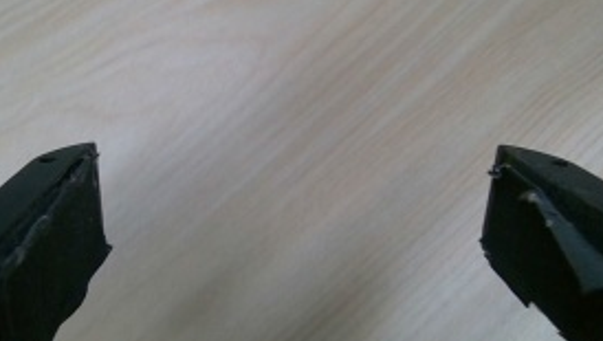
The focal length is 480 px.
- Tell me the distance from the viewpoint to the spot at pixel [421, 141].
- about 15.1 centimetres
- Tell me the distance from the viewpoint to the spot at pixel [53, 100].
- about 14.2 centimetres
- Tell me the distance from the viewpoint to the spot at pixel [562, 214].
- about 8.1 centimetres
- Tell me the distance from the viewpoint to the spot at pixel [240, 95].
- about 15.0 centimetres
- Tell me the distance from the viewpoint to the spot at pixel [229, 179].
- about 14.1 centimetres
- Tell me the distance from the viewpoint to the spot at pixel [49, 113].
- about 14.1 centimetres
